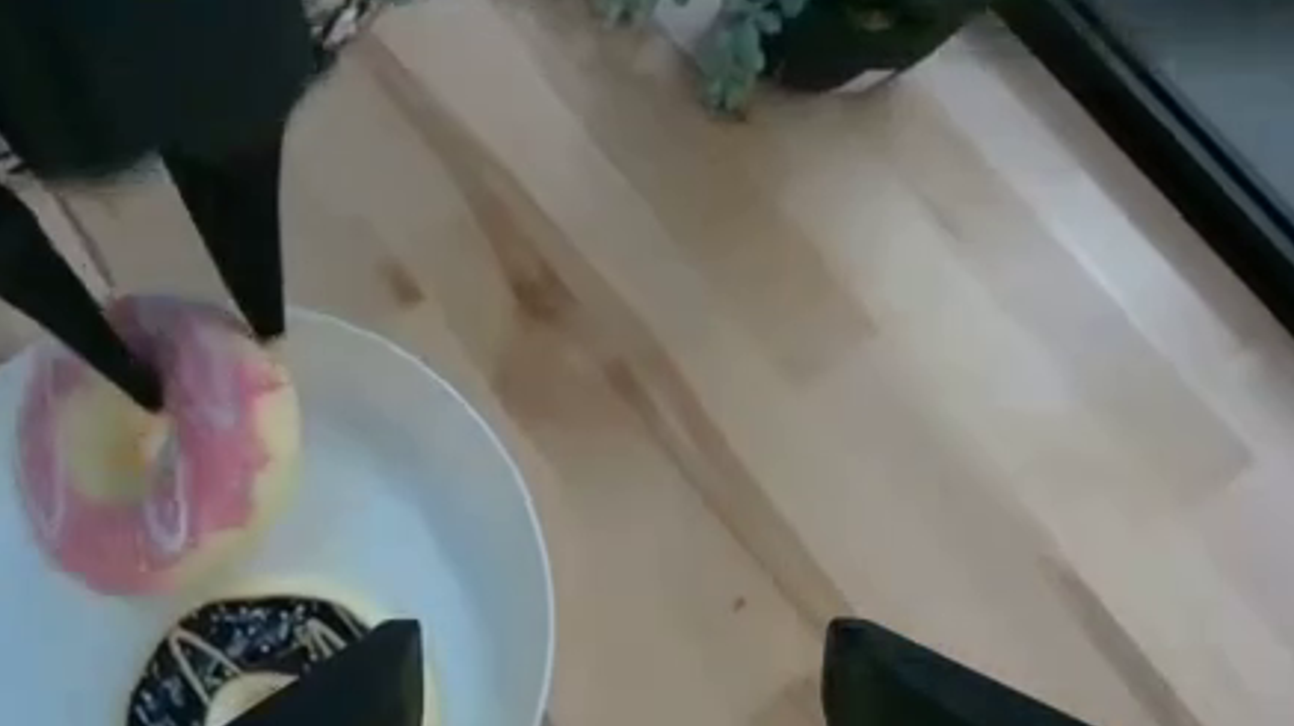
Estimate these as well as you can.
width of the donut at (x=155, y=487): 3 inches
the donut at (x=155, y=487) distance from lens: 10 inches
